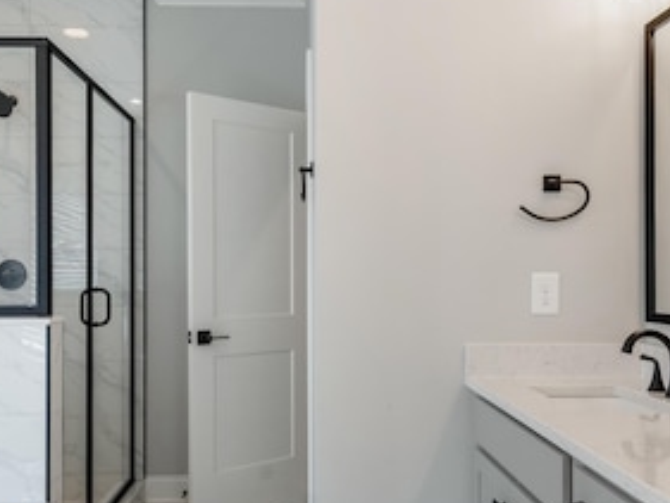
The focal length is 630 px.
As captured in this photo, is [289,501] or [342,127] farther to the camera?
[289,501]

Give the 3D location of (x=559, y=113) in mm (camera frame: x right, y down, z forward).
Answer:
(662, -406, 1938)

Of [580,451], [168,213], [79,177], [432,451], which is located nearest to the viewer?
[580,451]

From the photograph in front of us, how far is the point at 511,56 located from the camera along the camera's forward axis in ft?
6.36

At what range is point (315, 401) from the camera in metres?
1.87

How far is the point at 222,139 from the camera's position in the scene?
297 cm

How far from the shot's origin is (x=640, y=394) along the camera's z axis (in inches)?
67.3

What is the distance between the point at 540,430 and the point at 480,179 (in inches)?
32.3

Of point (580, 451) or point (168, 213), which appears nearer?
point (580, 451)

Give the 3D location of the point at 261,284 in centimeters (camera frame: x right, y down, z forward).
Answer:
(-37, 17, 308)

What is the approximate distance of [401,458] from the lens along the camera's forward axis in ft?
6.13

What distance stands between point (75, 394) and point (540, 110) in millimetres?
2009

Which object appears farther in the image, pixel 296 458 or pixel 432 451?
pixel 296 458

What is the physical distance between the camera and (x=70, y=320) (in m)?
2.55

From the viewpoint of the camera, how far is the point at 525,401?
1.55 meters

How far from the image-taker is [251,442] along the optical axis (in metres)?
3.00

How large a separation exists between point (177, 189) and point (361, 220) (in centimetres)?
182

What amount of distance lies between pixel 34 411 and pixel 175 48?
213 cm

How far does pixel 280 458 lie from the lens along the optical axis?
310cm

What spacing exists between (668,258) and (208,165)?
192 cm

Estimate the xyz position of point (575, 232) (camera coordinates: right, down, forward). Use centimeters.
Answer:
(71, -5, 193)

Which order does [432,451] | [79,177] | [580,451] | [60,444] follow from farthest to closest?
[79,177], [60,444], [432,451], [580,451]

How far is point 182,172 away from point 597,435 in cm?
269
